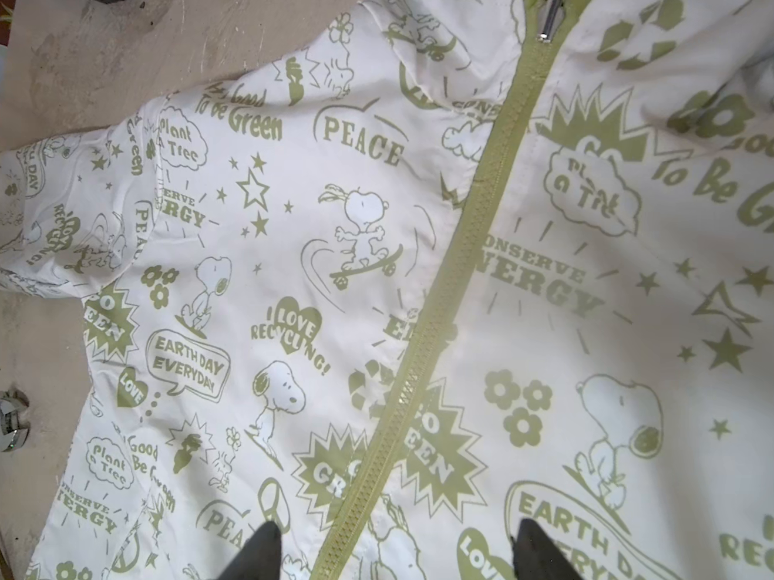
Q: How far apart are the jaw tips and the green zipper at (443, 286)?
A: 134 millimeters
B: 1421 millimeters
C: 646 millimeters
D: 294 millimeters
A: A
